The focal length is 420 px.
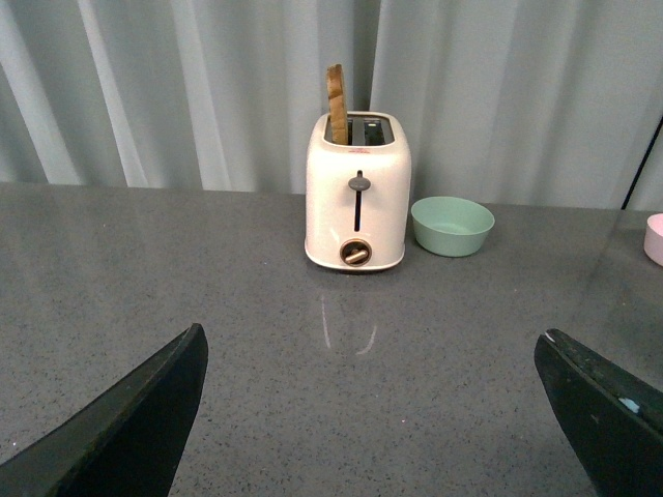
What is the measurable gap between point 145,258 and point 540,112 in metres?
0.659

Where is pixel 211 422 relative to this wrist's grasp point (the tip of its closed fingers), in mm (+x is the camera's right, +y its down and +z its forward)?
(-113, 126, 256)

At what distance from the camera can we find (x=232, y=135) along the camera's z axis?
2.352 ft

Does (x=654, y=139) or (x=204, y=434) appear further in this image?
(x=654, y=139)

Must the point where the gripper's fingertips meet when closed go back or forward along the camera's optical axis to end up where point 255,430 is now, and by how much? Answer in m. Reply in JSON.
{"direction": "forward", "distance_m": 0.251}

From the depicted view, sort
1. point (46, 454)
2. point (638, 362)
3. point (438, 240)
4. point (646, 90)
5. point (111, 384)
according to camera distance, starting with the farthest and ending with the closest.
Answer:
point (646, 90), point (438, 240), point (638, 362), point (111, 384), point (46, 454)

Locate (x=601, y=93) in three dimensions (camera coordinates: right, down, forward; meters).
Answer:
(0.427, -0.254, 0.647)

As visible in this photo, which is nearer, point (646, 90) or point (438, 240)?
point (438, 240)

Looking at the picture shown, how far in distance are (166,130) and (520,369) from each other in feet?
2.238

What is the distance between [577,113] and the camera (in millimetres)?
670

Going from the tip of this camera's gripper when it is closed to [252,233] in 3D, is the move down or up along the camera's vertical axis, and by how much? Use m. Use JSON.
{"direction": "up", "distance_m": 0.054}

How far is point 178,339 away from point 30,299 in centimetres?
53.6

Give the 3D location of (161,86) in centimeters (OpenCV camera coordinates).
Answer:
(-29.1, -28.7, 70.3)

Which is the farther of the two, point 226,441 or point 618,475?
point 226,441

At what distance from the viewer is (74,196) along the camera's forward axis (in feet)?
2.545

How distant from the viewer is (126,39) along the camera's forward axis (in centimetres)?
65.1

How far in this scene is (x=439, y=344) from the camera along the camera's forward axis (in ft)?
1.462

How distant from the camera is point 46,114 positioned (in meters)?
0.714

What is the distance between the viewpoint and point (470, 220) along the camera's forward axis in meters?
0.659

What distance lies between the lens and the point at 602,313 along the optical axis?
1.621ft

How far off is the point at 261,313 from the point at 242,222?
246 mm

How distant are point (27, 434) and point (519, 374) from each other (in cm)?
45.1

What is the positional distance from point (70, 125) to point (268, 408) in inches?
26.32

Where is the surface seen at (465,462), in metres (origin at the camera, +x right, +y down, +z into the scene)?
(0.108, 0.167, 0.329)

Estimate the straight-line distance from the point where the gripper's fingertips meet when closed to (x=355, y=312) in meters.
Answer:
0.392

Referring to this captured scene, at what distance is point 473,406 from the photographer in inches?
14.79

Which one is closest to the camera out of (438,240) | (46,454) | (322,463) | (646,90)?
(46,454)
